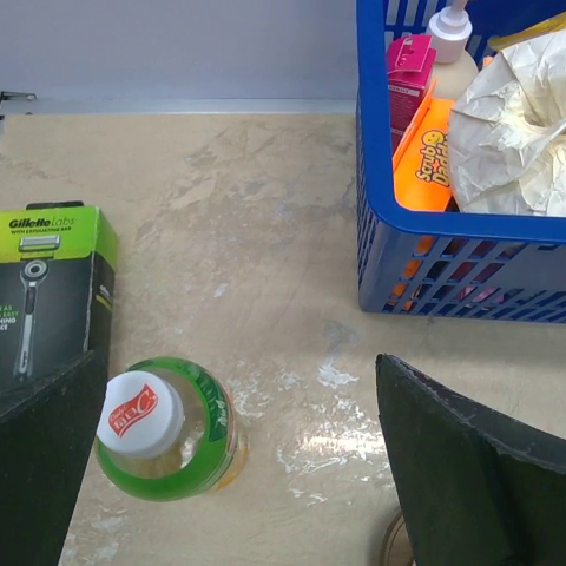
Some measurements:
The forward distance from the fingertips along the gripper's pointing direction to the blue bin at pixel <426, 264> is twelve centimetres.
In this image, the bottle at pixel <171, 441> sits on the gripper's left.
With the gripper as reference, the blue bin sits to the right.
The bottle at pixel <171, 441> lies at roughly seventeen centimetres from the camera.
